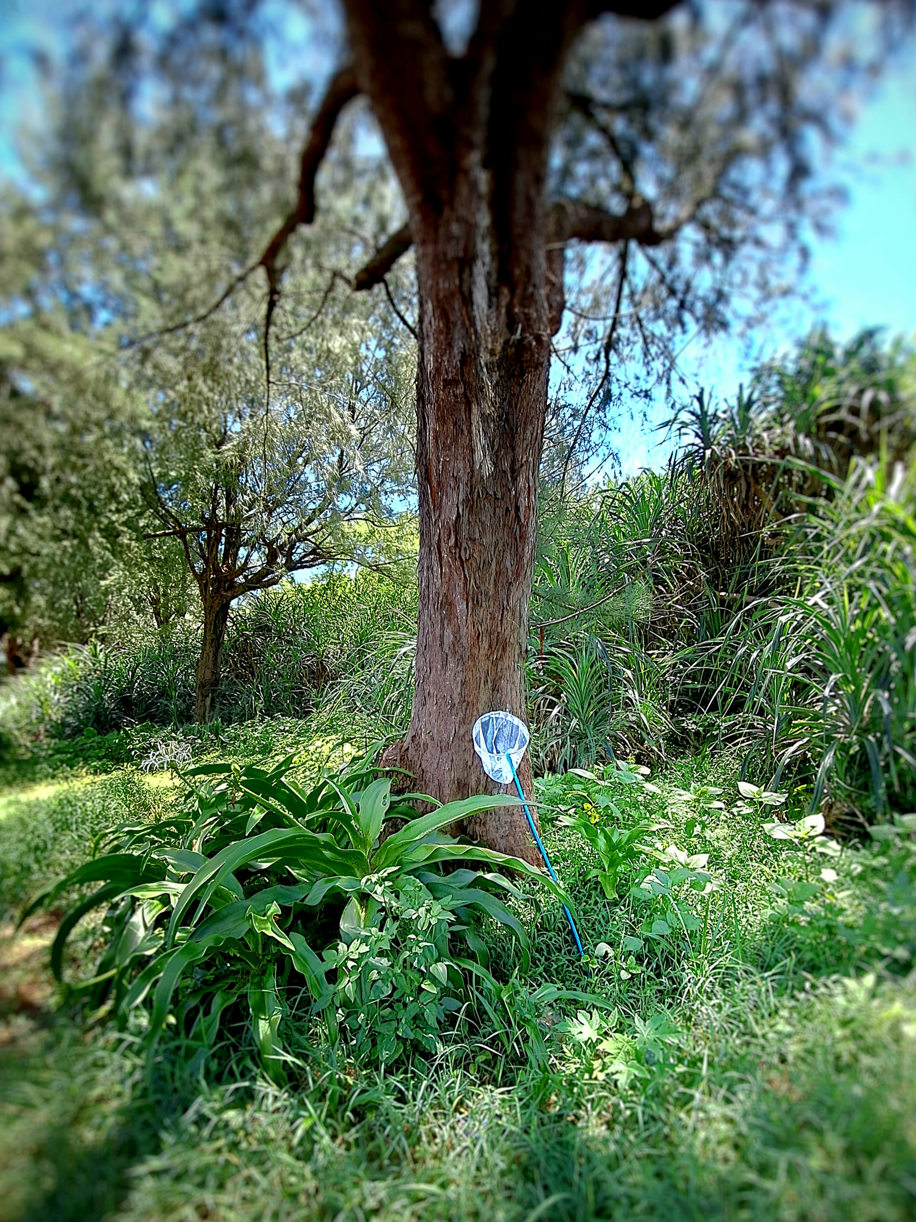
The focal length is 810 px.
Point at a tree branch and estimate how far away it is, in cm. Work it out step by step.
Location: (305, 192)
Edges: (269, 395), (347, 65)
Apparent size = √((347 − 269)² + (395 − 65)²) = 339 px
Real size ≈ 120.6 cm
Depth = focal length × real size / apparent size = 810 × 120.6 / 339 = 288.2 cm
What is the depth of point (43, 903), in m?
2.843
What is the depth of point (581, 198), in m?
3.038
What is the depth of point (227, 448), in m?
3.858
